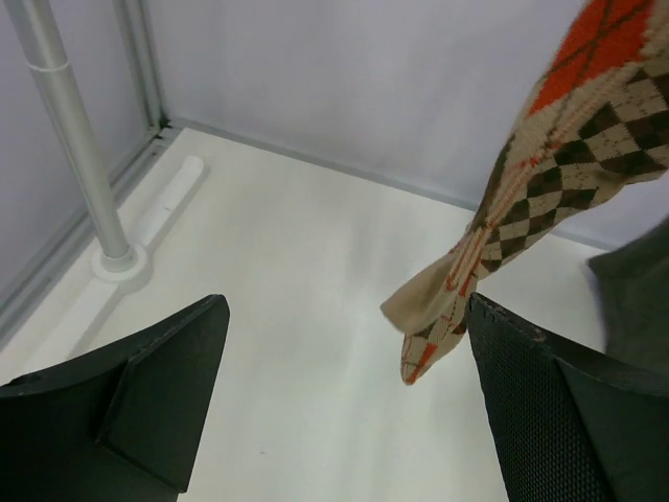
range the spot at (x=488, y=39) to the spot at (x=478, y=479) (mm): 471
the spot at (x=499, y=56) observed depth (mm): 478
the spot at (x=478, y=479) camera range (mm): 387
